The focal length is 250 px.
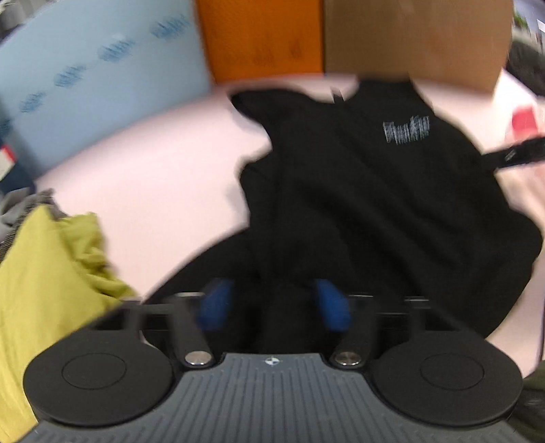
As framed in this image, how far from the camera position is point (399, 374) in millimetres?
48

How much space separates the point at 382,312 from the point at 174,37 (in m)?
0.39

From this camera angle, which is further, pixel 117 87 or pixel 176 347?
pixel 117 87

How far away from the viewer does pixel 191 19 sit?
0.826ft

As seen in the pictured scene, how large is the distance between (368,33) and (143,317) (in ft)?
1.38

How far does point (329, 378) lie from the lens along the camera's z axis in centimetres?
5.1

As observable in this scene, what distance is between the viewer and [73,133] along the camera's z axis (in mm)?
295

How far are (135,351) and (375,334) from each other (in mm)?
74

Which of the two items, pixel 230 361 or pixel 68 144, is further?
pixel 68 144

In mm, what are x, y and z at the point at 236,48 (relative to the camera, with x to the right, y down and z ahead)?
(-56, -266, 319)

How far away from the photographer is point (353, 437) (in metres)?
0.03

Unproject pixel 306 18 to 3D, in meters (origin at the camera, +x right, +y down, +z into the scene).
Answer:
(0.049, -0.296, 0.276)

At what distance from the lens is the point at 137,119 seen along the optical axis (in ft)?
1.12

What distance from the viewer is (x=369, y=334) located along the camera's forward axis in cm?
7.1

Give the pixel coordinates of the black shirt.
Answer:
(374, 190)

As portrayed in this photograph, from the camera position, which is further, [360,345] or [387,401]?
[360,345]

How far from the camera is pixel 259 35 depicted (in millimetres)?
302

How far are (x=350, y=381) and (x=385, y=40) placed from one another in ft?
1.40
